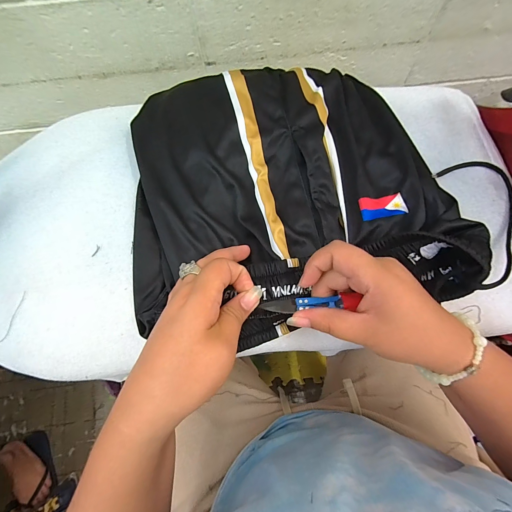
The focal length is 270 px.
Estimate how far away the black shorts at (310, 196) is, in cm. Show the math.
Edge pixels: (133, 232), (490, 232)
Actual size ≈ 38.3 cm
Apparent size = 490 − 133 = 357 px
Distance from the camera = focal length × actual size / apparent size = 270 × 38.3 / 357 = 29.0 cm
